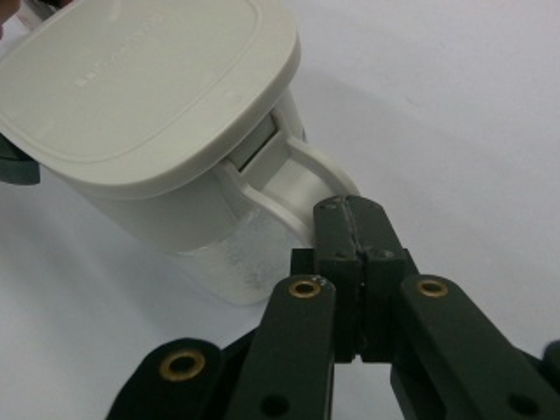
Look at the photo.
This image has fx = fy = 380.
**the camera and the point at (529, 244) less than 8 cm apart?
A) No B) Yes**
A) No

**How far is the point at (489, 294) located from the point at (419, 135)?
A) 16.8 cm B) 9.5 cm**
B) 9.5 cm

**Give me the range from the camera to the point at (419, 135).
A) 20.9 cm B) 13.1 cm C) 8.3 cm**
A) 20.9 cm

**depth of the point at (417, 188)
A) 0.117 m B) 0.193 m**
B) 0.193 m

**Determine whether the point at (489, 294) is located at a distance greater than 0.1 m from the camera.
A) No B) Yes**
B) Yes

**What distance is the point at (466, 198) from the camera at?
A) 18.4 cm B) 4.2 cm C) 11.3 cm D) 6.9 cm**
A) 18.4 cm

